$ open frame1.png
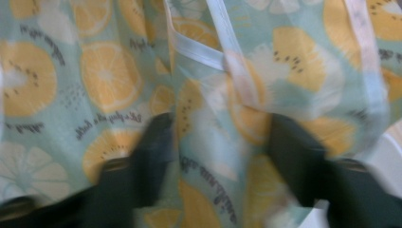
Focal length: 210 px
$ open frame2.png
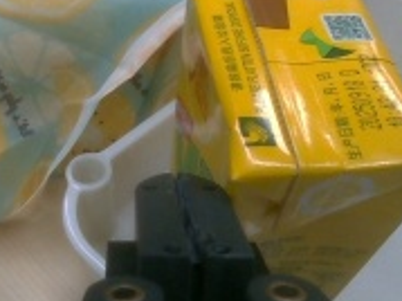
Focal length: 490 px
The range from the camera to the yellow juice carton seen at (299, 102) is 9.2 cm.
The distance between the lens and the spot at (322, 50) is 9.8 cm.
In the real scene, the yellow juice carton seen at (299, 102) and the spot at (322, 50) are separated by 1.3 cm, point to point.
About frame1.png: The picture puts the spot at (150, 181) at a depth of 7.1 cm.
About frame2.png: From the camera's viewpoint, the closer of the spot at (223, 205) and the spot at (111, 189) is the spot at (223, 205).
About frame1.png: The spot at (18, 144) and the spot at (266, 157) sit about 11.7 cm from each other.
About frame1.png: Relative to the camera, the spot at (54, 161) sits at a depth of 10.0 cm.
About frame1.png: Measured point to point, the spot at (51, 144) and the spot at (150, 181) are 6.4 cm apart.
